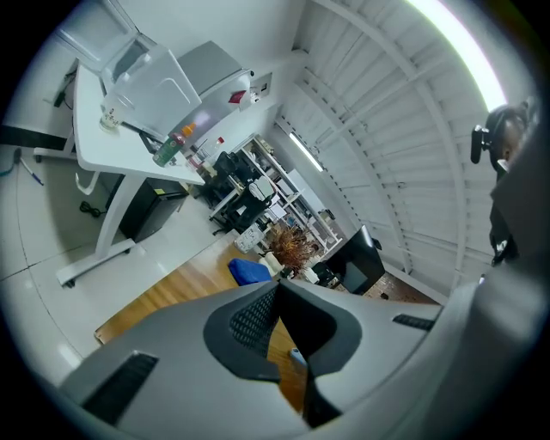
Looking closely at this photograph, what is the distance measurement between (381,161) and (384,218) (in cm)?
162.4

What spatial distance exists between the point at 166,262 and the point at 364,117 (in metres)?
3.088

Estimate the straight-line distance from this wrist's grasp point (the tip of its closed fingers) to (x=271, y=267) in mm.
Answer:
443

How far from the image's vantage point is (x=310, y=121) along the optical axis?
2525 millimetres

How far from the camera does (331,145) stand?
2.640 metres

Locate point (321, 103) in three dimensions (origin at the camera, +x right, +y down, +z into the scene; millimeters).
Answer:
(825, -2073, 1802)

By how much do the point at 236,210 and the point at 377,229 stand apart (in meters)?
3.912

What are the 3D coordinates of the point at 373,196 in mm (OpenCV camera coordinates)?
(2295, -532, 2618)

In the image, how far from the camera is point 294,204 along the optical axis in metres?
3.908

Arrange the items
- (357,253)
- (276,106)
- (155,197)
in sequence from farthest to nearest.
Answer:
1. (276,106)
2. (357,253)
3. (155,197)

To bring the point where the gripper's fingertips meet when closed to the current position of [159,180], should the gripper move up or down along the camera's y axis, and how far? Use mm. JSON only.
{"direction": "up", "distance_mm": 329}

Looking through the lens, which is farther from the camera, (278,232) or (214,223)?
(214,223)

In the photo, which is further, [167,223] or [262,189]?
[262,189]

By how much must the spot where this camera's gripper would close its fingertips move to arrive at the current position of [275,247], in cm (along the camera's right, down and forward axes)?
(-0.9, 6.2, 41.3)

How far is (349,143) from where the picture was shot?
1.948 metres

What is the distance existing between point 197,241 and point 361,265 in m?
2.306

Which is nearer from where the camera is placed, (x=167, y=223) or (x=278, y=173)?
(x=167, y=223)

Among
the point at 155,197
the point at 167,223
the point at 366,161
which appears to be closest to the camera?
the point at 155,197

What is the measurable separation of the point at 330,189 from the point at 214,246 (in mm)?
4099

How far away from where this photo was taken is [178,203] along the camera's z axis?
3.106ft

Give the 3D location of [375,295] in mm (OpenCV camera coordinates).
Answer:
(3034, 2315, 3023)

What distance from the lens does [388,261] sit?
132.10 inches

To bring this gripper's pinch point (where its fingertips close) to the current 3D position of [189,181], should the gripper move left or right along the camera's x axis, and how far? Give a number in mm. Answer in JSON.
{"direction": "left", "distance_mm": 389}

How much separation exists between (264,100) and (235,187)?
1.794 meters

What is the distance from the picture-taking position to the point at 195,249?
1.362 m

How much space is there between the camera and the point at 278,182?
3.862m

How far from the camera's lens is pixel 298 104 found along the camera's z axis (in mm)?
2316
